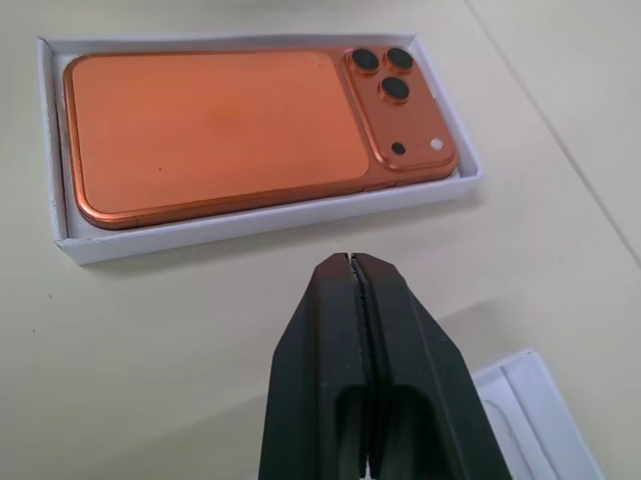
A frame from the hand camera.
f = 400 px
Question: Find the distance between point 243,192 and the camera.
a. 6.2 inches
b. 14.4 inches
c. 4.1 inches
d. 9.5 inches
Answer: a. 6.2 inches

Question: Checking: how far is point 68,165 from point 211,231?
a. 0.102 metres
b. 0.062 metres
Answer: b. 0.062 metres

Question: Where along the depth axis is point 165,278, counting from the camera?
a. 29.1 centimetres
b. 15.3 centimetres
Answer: b. 15.3 centimetres

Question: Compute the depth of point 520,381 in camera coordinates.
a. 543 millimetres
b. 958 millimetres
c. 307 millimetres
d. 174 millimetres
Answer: d. 174 millimetres

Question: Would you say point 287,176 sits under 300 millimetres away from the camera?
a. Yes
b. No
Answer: a. Yes

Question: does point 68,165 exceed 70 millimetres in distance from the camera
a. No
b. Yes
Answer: b. Yes

